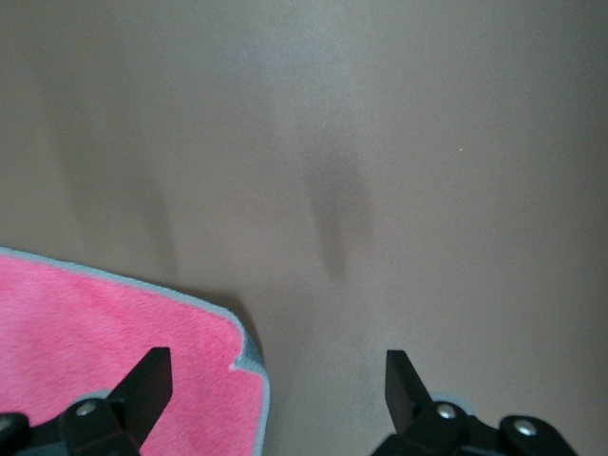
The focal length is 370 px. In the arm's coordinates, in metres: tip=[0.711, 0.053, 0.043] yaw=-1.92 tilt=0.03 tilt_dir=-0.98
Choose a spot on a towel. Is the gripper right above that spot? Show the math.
Towel: pixel (79, 325)
Where the gripper would land: (285, 327)
Gap right in the picture: about -0.116 m
Gap up in the picture: about 0.003 m
Picture right, in the arm's axes = (cos(yaw), sin(yaw)) = (cos(-1.92), sin(-1.92)) = (-0.342, -0.940)
Picture up, in the arm's axes = (-sin(yaw), cos(yaw)) = (0.940, -0.342)
Move = gap right * picture right + gap up * picture up = -0.116 * (-0.342, -0.940) + 0.003 * (0.940, -0.342) = (0.042, 0.108) m
Target = tip + move = (0.711, 0.053) + (0.042, 0.108) = (0.753, 0.161) m
Length of the move = sqrt(0.042^2 + 0.108^2) = 0.116 m
Lined up (within 0.02 m)? 0.116 >= 0.02, so no
